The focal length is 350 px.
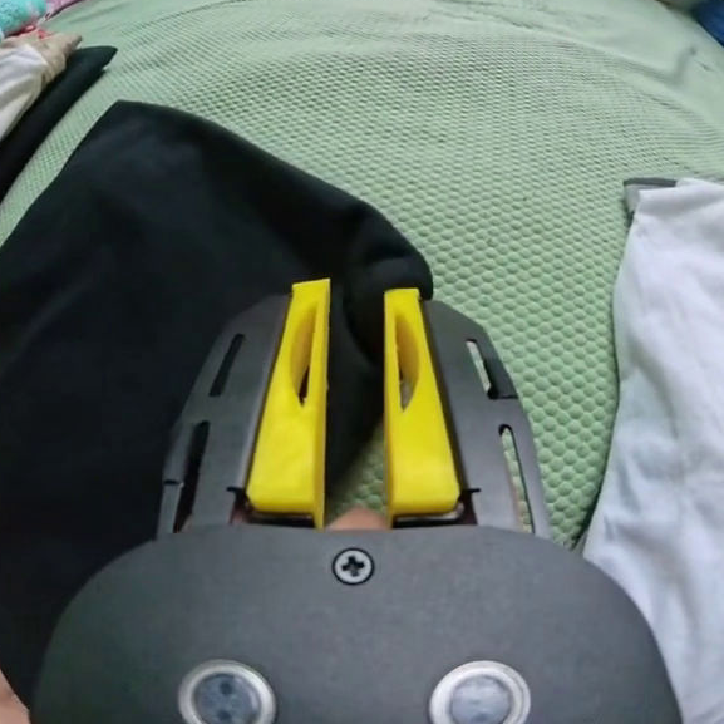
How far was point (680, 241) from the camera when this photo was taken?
13.8cm

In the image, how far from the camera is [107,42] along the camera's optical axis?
0.869 feet

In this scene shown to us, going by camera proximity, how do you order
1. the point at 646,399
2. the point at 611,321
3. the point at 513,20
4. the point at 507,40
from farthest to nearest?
the point at 513,20 → the point at 507,40 → the point at 611,321 → the point at 646,399

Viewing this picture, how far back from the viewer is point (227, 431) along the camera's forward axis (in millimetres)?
74

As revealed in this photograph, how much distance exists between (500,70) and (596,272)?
0.699 feet

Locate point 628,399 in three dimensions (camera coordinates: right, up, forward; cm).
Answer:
(12.4, -2.3, 13.8)

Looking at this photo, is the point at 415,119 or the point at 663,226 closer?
the point at 663,226

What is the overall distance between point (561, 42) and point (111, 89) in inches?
19.46

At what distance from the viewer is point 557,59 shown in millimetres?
234

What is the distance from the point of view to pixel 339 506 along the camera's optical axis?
0.148m

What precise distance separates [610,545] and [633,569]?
0.049 feet

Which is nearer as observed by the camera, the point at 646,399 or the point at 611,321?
the point at 646,399

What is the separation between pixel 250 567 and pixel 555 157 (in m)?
0.273

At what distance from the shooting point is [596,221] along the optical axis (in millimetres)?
178

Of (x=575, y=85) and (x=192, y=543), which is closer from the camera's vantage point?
(x=192, y=543)

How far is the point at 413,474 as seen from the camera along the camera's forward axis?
7.0cm

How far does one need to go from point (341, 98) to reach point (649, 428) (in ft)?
0.936

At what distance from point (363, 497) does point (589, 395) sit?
11.7 centimetres

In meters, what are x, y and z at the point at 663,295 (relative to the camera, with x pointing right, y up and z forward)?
(0.149, 0.026, 0.134)

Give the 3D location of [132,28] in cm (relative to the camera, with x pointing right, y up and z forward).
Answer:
(-32.6, 43.4, 27.2)

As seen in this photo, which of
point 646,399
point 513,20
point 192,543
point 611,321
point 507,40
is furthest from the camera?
point 513,20

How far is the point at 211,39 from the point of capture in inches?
9.64

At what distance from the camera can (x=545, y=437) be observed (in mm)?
151
